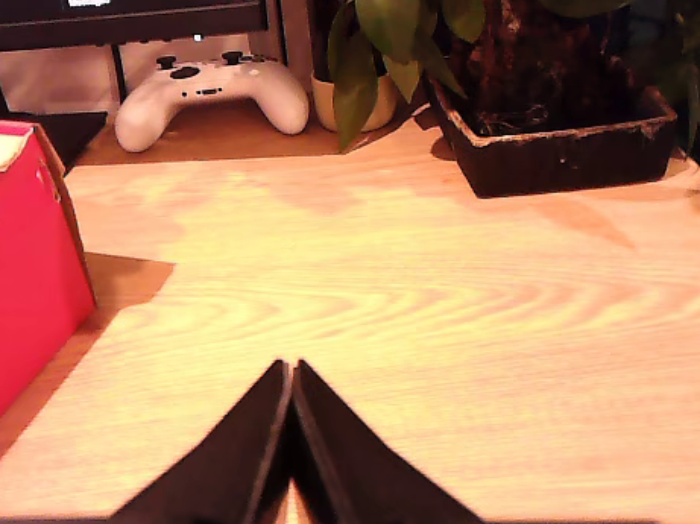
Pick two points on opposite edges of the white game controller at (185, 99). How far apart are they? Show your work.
Real size ≈ 14.9 cm
Edge pixels: (121, 107), (302, 87)
Size in the image = sqrt((302 - 121)^2 + (107 - 87)^2) = 182 px
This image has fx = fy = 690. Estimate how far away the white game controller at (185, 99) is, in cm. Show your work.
Depth = focal length * real size / size in the image = 690 * 14.9 / 182 = 56.5 cm
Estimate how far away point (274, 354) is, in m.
0.340
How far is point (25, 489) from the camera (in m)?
0.289
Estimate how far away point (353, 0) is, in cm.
46.3
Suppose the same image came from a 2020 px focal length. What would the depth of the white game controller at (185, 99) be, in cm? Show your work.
Depth = focal length * real size / size in the image = 2020 * 14.9 / 182 = 165.4 cm
